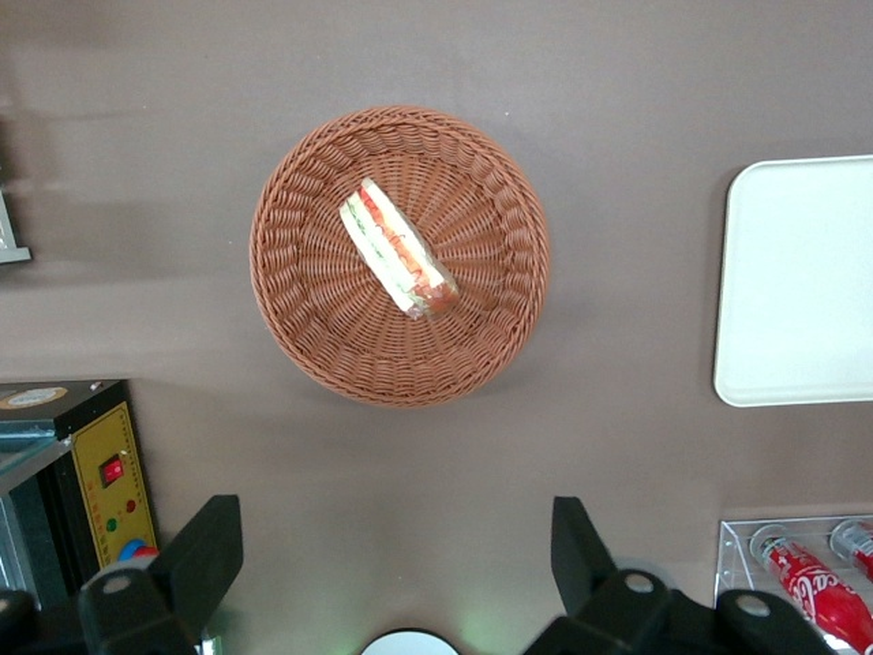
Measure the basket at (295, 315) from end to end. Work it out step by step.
Real span ~ 29.1 cm
Edges: (250, 256), (549, 256)
Span in pixels = 549 - 250 = 299 px
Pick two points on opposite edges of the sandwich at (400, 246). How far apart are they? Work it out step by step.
Real span ~ 5.3 cm
Edges: (371, 269), (418, 233)
Span in pixels = sqrt((418 - 371)**2 + (269 - 233)**2) = 59 px
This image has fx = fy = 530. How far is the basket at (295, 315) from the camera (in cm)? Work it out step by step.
Depth = focal length * real span / span in pixels = 530 * 29.1 / 299 = 51.6 cm
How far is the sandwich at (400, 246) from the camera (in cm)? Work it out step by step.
Depth = focal length * real span / span in pixels = 530 * 5.3 / 59 = 47.6 cm
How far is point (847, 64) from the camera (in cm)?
51.9
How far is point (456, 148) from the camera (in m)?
0.500
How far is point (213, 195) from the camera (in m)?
0.555
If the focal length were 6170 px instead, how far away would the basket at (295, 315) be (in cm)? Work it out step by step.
Depth = focal length * real span / span in pixels = 6170 * 29.1 / 299 = 600.5 cm
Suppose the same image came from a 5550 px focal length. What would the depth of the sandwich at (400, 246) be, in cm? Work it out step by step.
Depth = focal length * real span / span in pixels = 5550 * 5.3 / 59 = 498.6 cm
